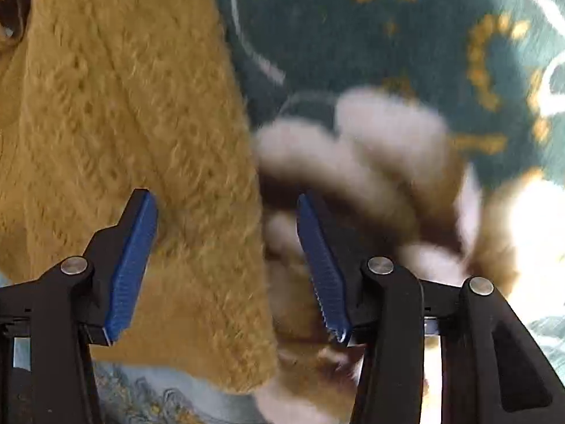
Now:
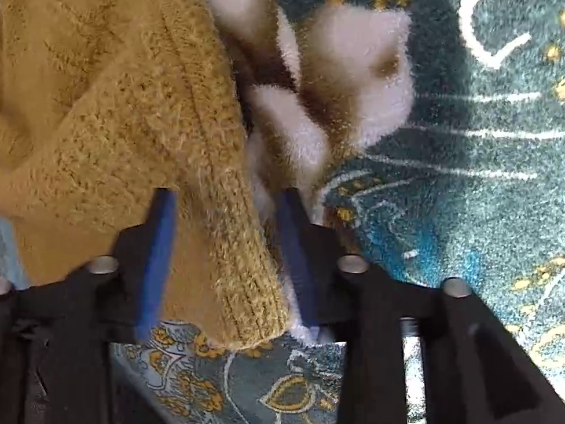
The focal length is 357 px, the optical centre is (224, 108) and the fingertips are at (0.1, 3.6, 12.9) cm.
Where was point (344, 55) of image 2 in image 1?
[524, 236]
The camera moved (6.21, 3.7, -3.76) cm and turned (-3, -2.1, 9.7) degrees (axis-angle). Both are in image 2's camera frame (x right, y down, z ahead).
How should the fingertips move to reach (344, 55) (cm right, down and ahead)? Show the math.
Same point in image 1: (524, 236)
Lens distortion: too large to triangulate
Estimated depth ≈ 11.1 cm
Right of the camera ≈ 3.9 cm
Down from the camera ≈ -1.7 cm
Offset = (right, down, depth) − fingertips = (3.9, -1.7, 11.1) − (0.1, 3.6, 12.9) = (3.8, -5.3, -1.8) cm
Between the fingers? no
